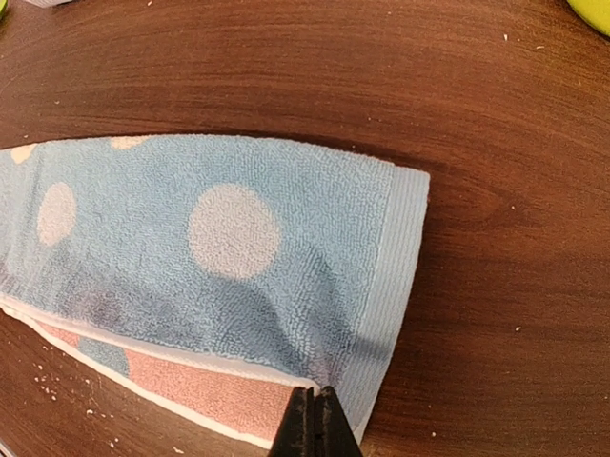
Point x=503, y=320 — depth, in mm? Tell me briefly.
Estimated at 121 mm.
Range to point x=136, y=282, in mm? Tell me briefly.
143 mm.
distance from camera to point x=447, y=322, in mm? Answer in a sentence.
That's 126 mm.
between point x=97, y=186 and point x=458, y=344 which is further from camera
Answer in a sentence.
Point x=97, y=186 sits farther back.
i need the depth for point x=434, y=136
Use mm. Tell me briefly.
Approximately 141 mm.
